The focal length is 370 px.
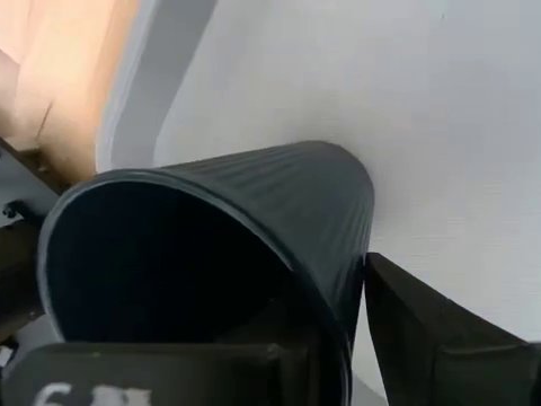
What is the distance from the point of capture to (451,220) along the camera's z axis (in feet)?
0.480

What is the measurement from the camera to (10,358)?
28.8 centimetres

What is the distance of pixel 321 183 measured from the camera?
0.335 ft

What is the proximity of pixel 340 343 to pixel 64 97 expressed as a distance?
0.209 m

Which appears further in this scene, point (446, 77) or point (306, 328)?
point (446, 77)

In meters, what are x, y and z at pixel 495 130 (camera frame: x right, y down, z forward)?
(0.084, -0.027, 0.128)

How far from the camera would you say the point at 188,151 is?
0.186m

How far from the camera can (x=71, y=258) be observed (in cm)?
9.1

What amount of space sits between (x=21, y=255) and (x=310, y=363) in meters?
0.200

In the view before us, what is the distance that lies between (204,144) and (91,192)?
104 mm

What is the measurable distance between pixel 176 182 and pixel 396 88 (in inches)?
4.14

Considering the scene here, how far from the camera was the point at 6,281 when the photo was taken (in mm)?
198

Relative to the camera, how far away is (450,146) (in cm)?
13.7

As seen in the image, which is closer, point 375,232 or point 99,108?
point 375,232

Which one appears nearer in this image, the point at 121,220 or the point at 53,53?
the point at 121,220

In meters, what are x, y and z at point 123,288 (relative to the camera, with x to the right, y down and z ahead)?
(-0.041, 0.024, 0.107)

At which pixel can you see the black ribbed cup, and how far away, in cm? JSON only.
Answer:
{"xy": [225, 248], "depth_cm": 14.2}

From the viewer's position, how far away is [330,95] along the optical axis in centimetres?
15.0
